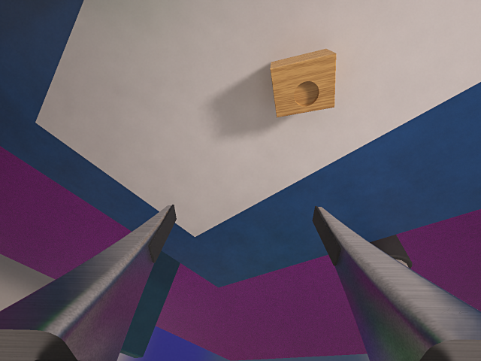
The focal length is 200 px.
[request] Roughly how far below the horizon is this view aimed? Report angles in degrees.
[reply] approximately 52°
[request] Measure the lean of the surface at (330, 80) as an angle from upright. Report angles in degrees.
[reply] approximately 90°
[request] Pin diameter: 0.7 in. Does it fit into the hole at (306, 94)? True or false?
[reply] true
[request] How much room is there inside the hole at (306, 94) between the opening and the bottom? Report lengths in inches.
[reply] approximately 0.3 in
